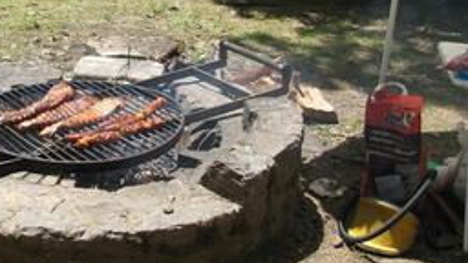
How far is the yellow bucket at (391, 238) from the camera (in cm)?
425.4
